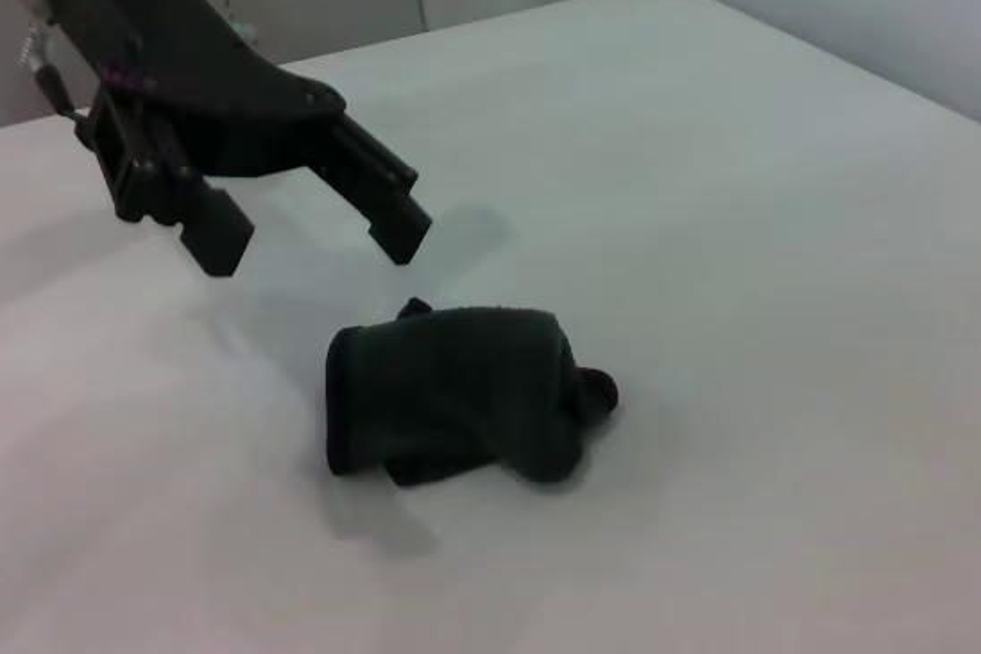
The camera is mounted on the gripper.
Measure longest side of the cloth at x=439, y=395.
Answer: Approximately 11.1 centimeters
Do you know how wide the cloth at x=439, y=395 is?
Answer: Approximately 5.9 centimeters
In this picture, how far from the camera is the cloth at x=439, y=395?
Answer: Approximately 39.8 centimeters
